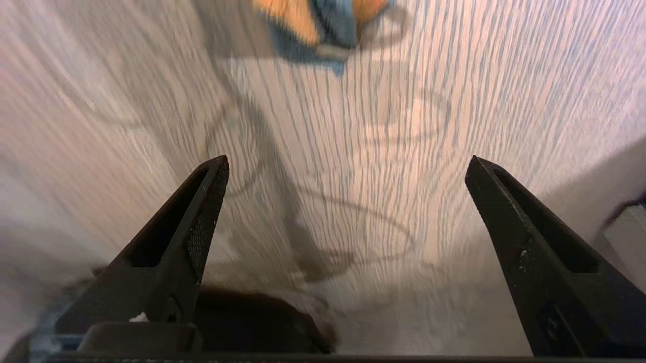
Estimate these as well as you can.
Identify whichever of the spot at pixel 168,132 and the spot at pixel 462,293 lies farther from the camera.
The spot at pixel 462,293 is the farther one.
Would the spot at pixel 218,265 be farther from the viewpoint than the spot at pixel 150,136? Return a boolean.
true
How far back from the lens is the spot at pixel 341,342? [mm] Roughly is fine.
Close to 689 mm.
